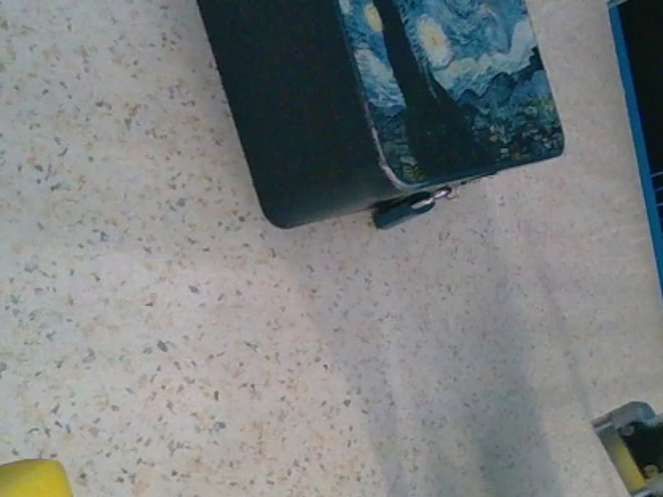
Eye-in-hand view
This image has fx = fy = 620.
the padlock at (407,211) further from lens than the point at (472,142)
Yes
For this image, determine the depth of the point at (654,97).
73.6cm.
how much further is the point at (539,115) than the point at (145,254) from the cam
Approximately 9.7cm.
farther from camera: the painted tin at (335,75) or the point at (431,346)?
Looks like the point at (431,346).
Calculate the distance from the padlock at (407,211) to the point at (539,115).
My estimate is 9.3cm.
